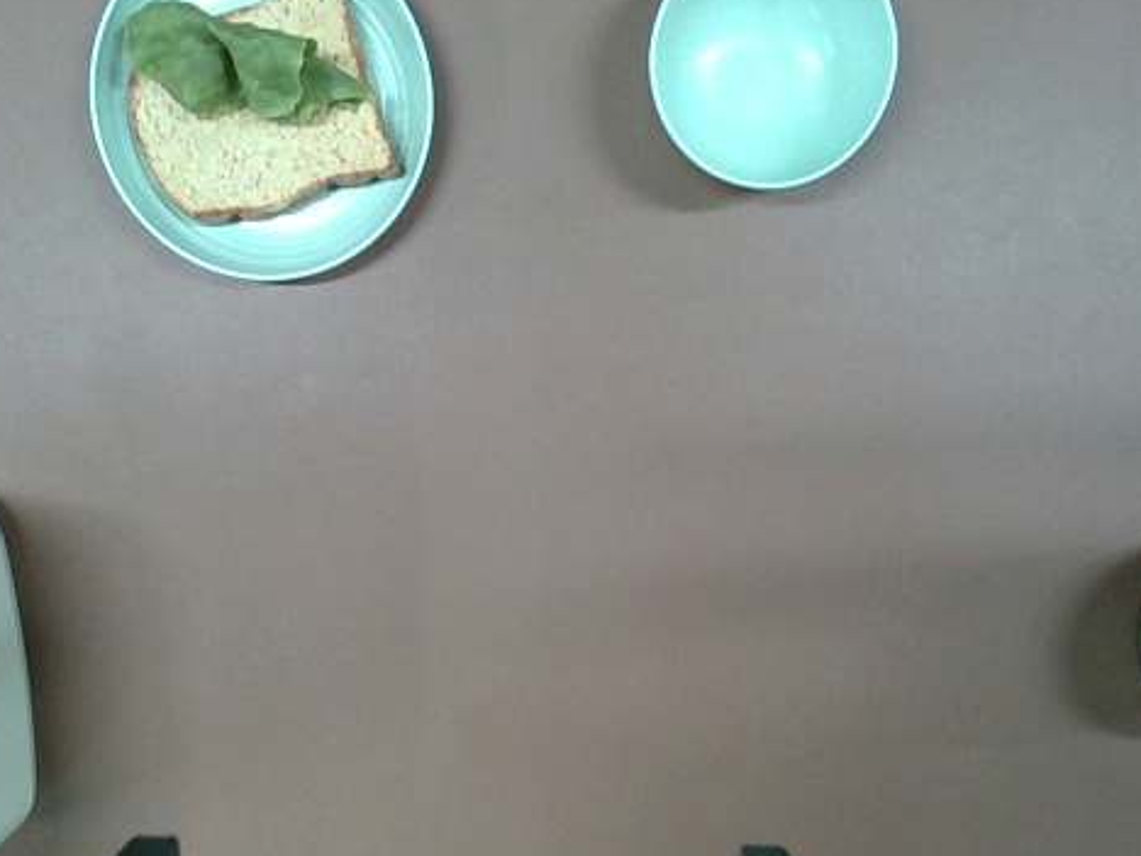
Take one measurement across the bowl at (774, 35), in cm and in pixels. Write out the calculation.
Real size ~ 13.4 cm
Edges: (649, 67), (895, 67)
Apparent size = 895 - 649 = 246 px
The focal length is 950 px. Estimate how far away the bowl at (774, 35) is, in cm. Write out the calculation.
Distance = focal length * real size / apparent size = 950 * 13.4 / 246 = 51.7 cm
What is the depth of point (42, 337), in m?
0.592
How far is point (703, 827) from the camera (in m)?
0.664
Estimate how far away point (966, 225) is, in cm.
57.8
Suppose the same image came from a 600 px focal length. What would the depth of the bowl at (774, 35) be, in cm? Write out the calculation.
Distance = focal length * real size / apparent size = 600 * 13.4 / 246 = 32.7 cm
